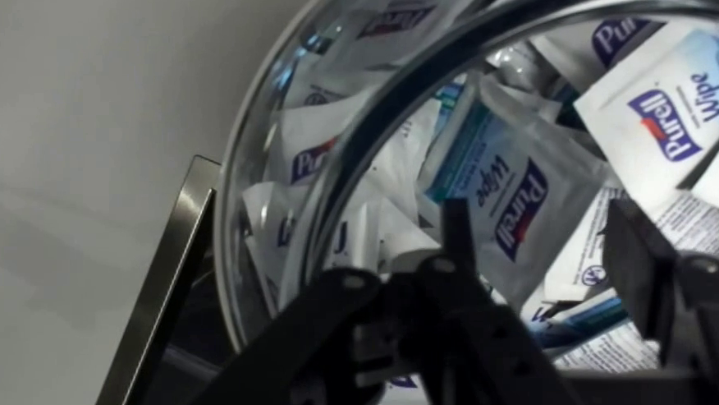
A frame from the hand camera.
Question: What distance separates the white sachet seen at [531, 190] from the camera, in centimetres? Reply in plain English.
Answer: The distance from the camera to the white sachet seen at [531, 190] is 16.9 cm.

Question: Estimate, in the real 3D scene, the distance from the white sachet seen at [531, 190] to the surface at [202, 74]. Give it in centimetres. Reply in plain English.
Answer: The white sachet seen at [531, 190] and the surface at [202, 74] are 26.1 cm apart.

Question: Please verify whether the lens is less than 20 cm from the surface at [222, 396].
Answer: yes

